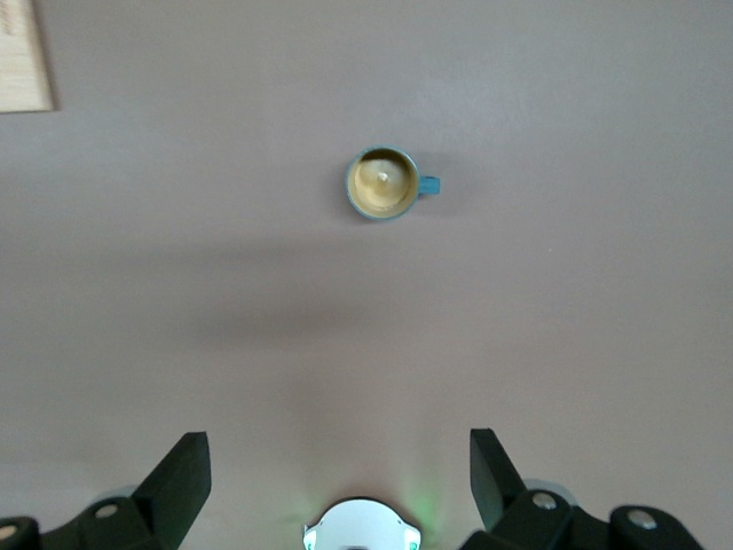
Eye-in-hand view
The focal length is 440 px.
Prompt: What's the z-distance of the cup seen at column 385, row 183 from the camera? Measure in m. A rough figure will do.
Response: 0.57m.

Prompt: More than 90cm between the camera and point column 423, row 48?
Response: No.

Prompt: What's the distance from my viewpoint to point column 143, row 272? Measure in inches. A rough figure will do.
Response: 24in.

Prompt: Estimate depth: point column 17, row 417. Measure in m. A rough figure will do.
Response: 0.69m.

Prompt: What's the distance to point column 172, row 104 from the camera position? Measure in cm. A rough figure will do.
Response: 57cm.

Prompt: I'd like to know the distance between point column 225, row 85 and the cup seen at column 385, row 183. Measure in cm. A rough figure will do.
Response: 24cm.

